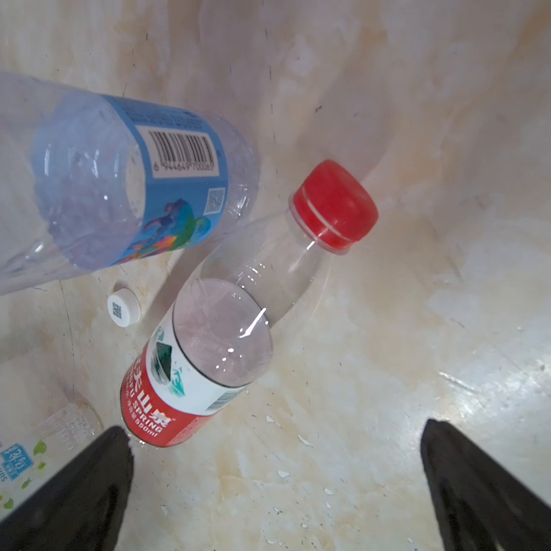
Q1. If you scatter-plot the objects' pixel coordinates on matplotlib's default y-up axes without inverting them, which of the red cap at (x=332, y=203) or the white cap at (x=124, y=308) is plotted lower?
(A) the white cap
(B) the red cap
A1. B

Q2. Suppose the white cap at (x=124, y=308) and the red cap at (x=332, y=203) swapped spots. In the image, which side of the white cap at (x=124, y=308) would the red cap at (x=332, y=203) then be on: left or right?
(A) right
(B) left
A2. B

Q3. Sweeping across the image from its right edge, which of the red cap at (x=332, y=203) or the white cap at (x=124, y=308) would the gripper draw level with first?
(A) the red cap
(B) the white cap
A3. A

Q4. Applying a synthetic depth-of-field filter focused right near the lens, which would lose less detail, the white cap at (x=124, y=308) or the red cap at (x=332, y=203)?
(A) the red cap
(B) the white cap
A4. A

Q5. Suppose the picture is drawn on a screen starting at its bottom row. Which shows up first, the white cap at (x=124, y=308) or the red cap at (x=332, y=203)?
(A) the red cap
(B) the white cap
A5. B

